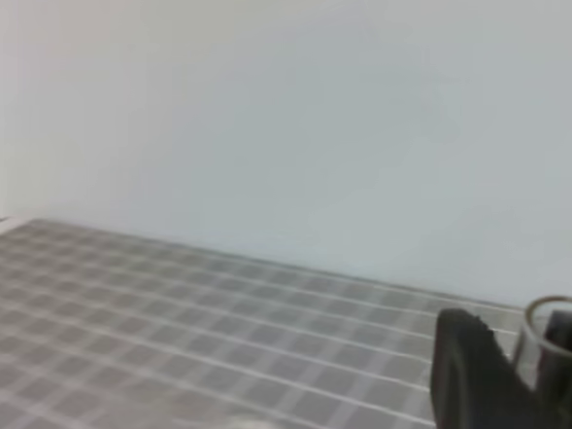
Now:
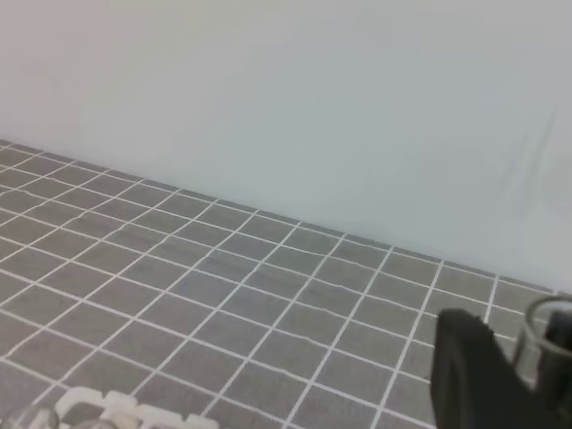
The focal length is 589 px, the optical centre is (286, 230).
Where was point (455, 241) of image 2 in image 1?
[530, 290]
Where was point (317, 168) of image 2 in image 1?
[398, 236]
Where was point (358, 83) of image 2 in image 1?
[428, 162]
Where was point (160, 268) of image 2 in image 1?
[274, 330]
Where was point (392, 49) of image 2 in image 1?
[454, 133]
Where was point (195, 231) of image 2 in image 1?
[298, 297]
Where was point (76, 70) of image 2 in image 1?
[191, 173]
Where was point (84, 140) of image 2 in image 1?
[198, 228]
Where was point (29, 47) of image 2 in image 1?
[153, 157]
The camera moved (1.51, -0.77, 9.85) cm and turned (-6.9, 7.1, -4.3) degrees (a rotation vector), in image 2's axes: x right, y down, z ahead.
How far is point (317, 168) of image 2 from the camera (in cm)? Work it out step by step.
In image 1: (398, 236)
Lens distortion: small
Without the rotation = (398, 236) rotated by (6.9, -7.1, 4.3) degrees = (326, 171)
Parallax in x = 326 - 317 = 9 px, too small to triangulate
Depth by eye ≈ 56.5 cm
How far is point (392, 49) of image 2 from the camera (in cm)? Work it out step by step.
In image 1: (454, 133)
Lens distortion: small
Without the rotation = (454, 133) rotated by (6.9, -7.1, 4.3) degrees = (390, 72)
Parallax in y = 72 - 49 = 23 px
Pixels from centre = 72 - 230 = -158 px
Depth = (focal length × move down - pixels from centre × move ahead) / parallax = (589 × (-0.77) - (-158) × 9.85) / 23 = (-453.53 - (-1556.3)) / 23 = 1102.77 / 23 = 47.9 cm
